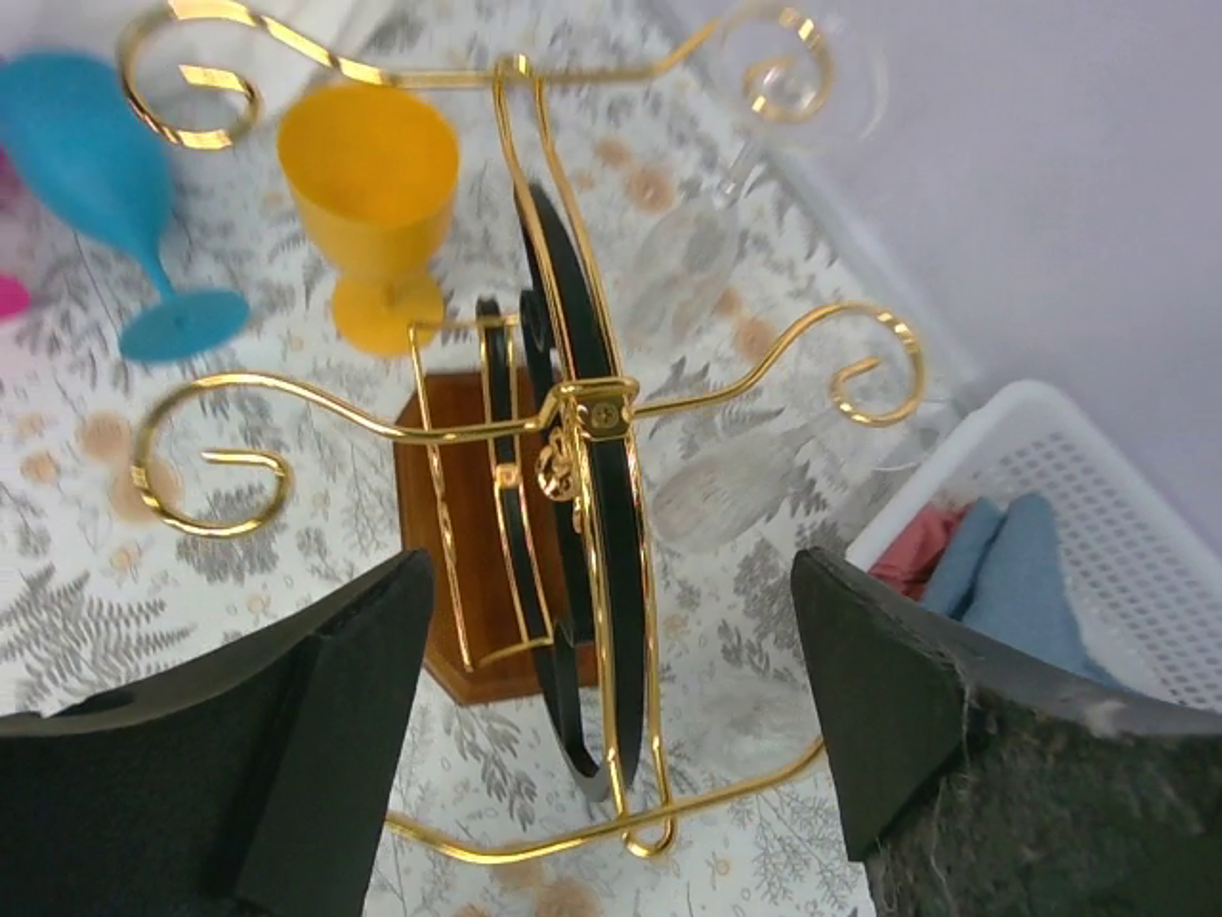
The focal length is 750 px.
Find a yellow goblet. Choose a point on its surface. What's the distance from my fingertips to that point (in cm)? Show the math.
Where the fingertips would meet: pixel (614, 560), depth ≈ 14.9 cm
Yellow goblet: pixel (367, 151), depth ≈ 37.8 cm
Ahead = object depth - fingertip depth = 37.8 - 14.9 = 22.9 cm
Right of the fingertips ≈ -12.7 cm
Down from the fingertips ≈ -17.9 cm
Total distance = √(ahead² + right² + down²) = √(22.9² + (-12.7)² + (-17.9)²) = 31.7 cm
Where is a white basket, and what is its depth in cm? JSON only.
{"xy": [1142, 581], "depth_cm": 52.2}
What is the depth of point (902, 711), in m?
0.094
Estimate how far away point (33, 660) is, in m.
0.412
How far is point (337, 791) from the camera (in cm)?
9.9
